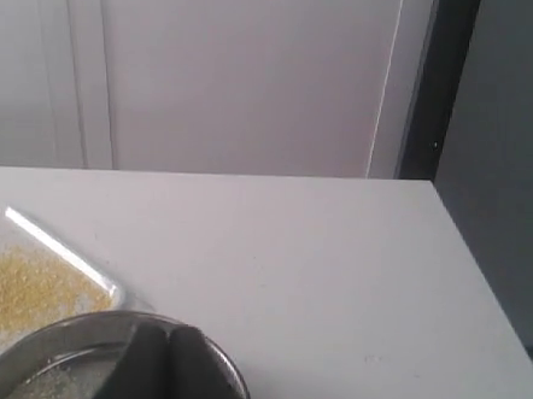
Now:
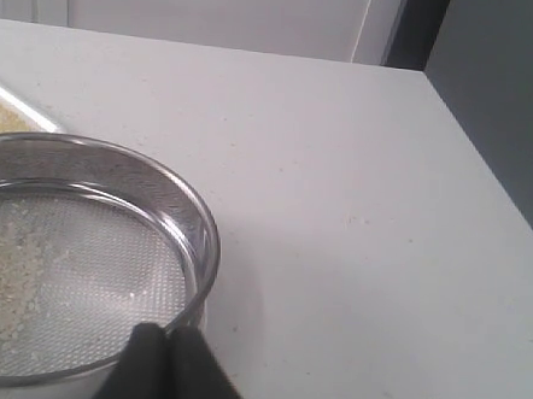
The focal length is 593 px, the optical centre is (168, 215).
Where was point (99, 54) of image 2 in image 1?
[143, 198]
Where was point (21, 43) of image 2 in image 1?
[77, 195]
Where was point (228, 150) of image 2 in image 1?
[259, 292]
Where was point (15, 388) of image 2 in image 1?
out of view
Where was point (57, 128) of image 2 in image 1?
[115, 287]
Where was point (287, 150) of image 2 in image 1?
[310, 286]
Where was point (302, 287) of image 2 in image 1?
out of view
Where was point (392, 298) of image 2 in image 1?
out of view
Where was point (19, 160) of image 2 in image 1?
[91, 336]
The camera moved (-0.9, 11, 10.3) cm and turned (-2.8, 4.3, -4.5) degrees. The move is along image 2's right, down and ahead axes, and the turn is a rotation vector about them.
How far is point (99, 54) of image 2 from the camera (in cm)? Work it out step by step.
Same point in image 1: (143, 198)
Lens distortion: small
Corrected for the turn = (143, 198) rotated by (2.8, -4.3, 4.5) degrees = (101, 165)
Parallax in y = 165 - 54 = 111 px
Pixels from centre = 165 - 215 = -50 px
Depth = (focal length * move down - pixels from centre * move ahead) / parallax = (593 * 11 - (-50) * 10.3) / 111 = (6523 - (-515)) / 111 = 7038 / 111 = 63.4 cm
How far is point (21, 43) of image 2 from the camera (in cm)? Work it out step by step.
Same point in image 1: (77, 195)
Lens distortion: small
Corrected for the turn = (77, 195) rotated by (2.8, -4.3, 4.5) degrees = (34, 156)
Parallax in y = 156 - 43 = 113 px
Pixels from centre = 156 - 215 = -59 px
Depth = (focal length * move down - pixels from centre * move ahead) / parallax = (593 * 11 - (-59) * 10.3) / 113 = (6523 - (-607.7)) / 113 = 7130.7 / 113 = 63.1 cm
